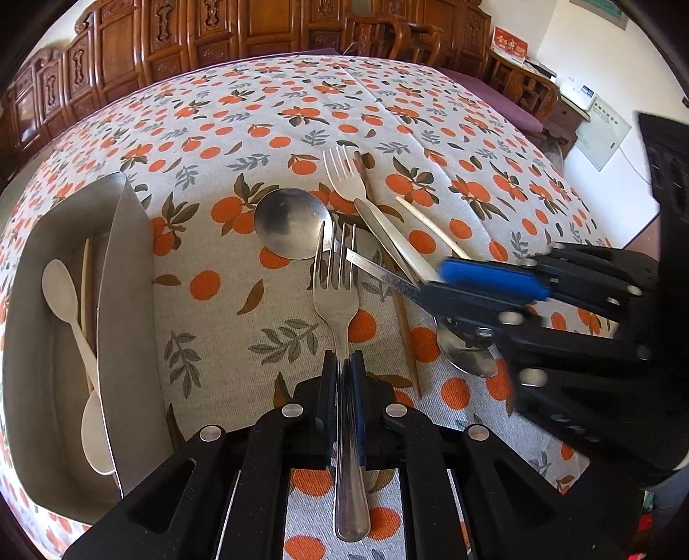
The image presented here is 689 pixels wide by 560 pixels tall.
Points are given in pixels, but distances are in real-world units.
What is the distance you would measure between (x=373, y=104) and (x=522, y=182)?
22.2 cm

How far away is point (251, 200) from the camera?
184 millimetres

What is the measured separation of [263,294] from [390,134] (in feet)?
0.74

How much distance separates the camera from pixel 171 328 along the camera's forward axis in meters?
0.13

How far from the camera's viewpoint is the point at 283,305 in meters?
0.15

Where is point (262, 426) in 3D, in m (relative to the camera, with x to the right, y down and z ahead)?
(-0.025, 0.041, 0.070)

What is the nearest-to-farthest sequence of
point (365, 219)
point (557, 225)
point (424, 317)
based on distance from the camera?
point (424, 317), point (365, 219), point (557, 225)

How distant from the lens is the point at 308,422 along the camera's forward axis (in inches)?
3.03

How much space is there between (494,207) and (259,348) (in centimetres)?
23.7

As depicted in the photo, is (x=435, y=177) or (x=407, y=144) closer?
(x=435, y=177)

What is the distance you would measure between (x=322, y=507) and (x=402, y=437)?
78mm

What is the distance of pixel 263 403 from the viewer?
0.404ft

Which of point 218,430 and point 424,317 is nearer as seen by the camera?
point 218,430

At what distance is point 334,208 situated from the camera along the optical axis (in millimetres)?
188

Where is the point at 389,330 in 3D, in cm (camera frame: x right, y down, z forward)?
(2.6, 2.2, 15.0)

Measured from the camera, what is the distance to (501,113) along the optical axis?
0.68 metres

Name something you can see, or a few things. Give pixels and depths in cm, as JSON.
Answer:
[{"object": "brown chopstick", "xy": [405, 336], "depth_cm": 14.9}, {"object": "steel fork", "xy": [336, 293], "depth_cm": 15.5}, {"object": "white fork", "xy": [344, 172], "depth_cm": 20.4}, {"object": "grey divided tray", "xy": [125, 259], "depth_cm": 10.9}]

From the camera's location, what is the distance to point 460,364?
0.14 metres
